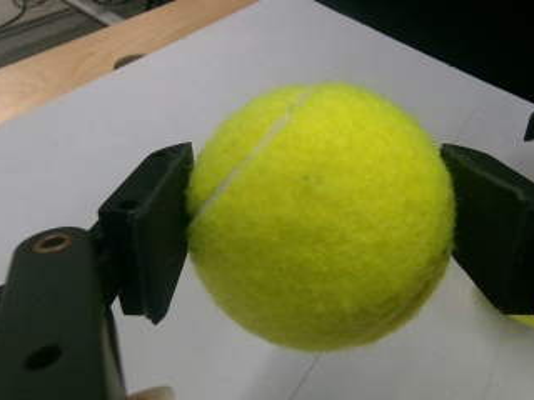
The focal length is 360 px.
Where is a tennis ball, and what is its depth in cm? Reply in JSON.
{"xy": [319, 194], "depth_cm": 7.9}
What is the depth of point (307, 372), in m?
0.207
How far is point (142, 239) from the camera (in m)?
0.077
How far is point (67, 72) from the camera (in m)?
0.368
